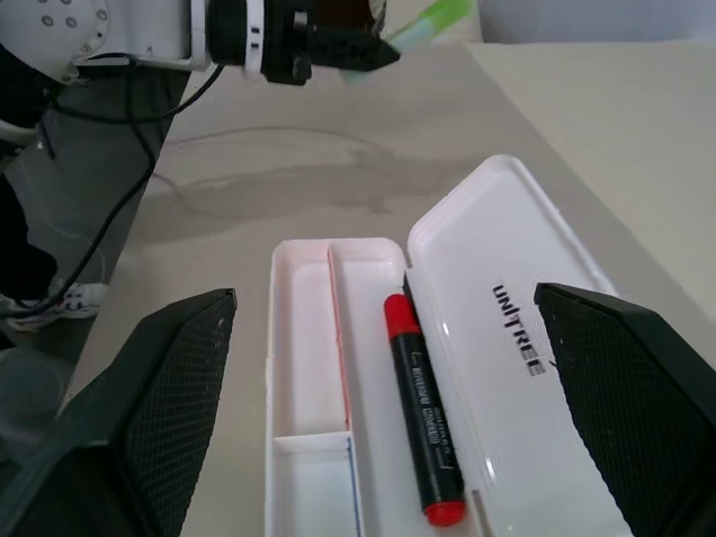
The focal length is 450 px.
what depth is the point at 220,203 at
14.6 inches
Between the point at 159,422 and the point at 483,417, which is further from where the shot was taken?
the point at 483,417
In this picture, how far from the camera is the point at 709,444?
2.2 inches
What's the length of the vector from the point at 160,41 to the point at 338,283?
7.4 inches
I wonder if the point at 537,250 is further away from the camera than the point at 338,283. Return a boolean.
false
